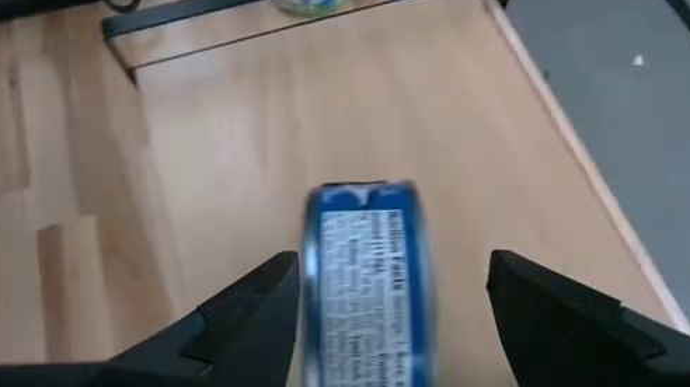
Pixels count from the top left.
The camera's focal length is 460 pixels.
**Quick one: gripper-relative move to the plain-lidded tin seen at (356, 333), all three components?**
left: 0.011 m, down: 0.017 m, back: 0.002 m

